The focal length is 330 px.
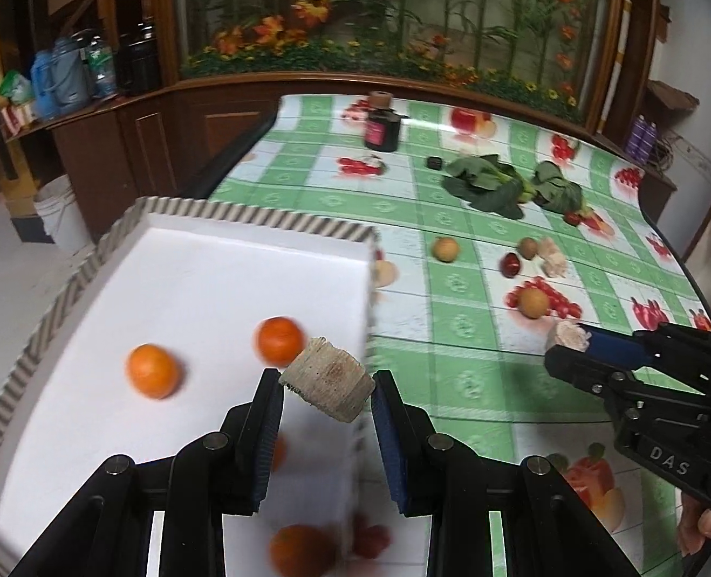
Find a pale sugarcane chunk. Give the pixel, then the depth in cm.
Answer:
(326, 386), 10.4 cm

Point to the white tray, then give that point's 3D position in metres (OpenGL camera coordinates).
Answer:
[200,284], at (-0.124, 0.004, -0.247)

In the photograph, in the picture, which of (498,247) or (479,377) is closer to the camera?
(479,377)

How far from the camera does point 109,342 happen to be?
0.631 feet

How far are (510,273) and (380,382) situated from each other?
240 mm

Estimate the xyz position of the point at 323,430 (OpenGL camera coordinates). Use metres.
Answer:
(-0.018, -0.084, -0.183)

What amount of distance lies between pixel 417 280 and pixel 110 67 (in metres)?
1.570

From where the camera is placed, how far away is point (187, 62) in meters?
0.992

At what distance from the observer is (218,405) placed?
18.3 centimetres

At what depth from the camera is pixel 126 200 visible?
47.25 inches

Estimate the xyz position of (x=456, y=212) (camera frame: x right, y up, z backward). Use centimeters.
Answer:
(12.1, 9.1, -37.7)

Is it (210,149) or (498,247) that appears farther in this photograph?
(210,149)

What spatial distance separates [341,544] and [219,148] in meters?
1.449

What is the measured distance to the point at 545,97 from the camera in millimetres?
1085

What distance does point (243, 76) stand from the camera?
3.323 ft

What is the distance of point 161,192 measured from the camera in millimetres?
1283

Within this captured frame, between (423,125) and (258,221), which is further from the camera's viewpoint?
(423,125)

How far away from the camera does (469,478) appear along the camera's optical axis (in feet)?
0.211

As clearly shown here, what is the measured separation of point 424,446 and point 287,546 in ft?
0.320
